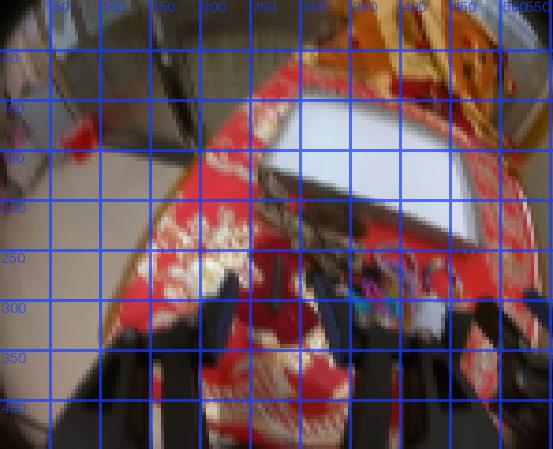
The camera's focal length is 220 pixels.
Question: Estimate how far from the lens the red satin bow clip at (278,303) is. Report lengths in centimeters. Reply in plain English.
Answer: Close to 18.5 cm.

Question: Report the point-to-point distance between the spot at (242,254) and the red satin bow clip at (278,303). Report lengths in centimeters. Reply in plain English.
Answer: The distance is about 6.9 cm.

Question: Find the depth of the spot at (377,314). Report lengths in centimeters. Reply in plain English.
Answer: 19.3 cm, roughly.

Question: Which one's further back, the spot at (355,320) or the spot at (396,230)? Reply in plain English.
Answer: The spot at (396,230) is further.

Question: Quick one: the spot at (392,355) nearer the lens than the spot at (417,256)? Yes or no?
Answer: yes

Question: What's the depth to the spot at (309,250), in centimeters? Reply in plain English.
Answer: Roughly 20.5 cm from the viewpoint.

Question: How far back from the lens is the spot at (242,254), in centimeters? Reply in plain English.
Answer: Depth: 22.8 cm.

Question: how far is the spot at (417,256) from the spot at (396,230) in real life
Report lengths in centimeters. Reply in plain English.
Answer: Straight line: 4.3 cm.

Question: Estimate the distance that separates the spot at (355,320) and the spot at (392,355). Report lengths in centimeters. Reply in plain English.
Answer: They're about 2.2 cm apart.

